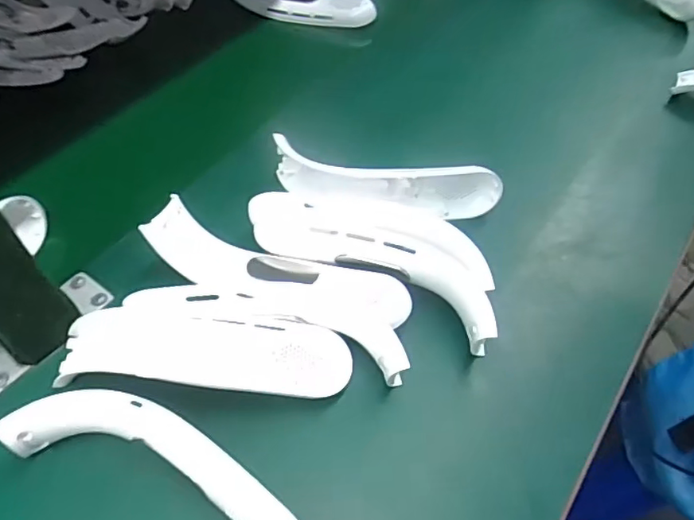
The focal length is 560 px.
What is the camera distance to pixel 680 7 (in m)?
0.701

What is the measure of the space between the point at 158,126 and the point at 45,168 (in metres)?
0.105

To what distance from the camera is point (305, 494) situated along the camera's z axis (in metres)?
0.367

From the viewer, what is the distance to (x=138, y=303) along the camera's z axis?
389mm

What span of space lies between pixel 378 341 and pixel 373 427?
60 millimetres

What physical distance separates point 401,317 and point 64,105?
0.457 m

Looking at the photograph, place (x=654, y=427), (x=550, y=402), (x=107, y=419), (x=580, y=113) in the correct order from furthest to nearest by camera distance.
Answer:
(x=654, y=427)
(x=580, y=113)
(x=550, y=402)
(x=107, y=419)

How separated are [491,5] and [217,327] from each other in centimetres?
58.9

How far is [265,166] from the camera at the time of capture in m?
0.527

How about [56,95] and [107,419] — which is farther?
[56,95]

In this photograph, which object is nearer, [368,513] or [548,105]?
[368,513]

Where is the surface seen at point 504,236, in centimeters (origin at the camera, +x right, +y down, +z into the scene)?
(13.8, -2.1, 48.7)

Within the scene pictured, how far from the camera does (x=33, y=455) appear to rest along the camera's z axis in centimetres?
36.3

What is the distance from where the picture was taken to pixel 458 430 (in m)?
0.384

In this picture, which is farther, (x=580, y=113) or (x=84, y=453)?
(x=580, y=113)

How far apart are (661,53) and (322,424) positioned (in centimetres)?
63.6

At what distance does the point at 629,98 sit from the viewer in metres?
0.623

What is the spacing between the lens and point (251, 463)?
373 millimetres

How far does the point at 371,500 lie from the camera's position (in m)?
0.365

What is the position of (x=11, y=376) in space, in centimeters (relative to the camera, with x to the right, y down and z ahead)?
(-23.2, 8.1, 39.3)

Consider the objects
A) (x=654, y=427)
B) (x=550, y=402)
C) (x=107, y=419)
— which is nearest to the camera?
(x=107, y=419)

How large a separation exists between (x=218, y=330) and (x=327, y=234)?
4.20 inches

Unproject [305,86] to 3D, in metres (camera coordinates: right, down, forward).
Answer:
(-0.046, -0.191, 0.614)
